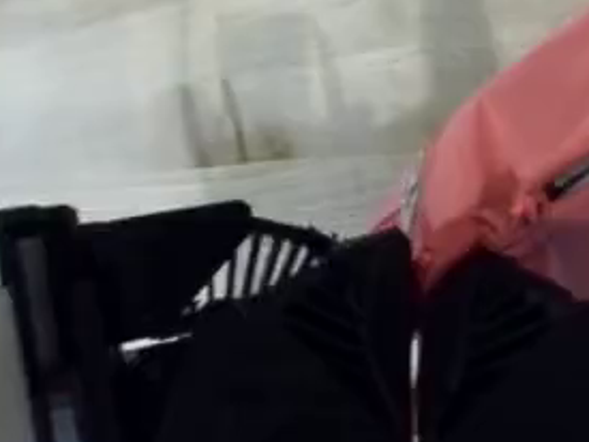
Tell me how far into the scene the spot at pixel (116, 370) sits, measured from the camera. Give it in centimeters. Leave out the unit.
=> 26
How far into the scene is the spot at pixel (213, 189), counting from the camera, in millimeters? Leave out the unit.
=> 452
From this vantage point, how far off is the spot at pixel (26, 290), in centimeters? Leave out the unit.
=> 25
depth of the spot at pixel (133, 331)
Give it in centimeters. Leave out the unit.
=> 26
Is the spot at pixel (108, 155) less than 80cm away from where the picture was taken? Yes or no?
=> yes
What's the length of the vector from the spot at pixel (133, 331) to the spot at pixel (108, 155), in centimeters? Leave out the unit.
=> 26
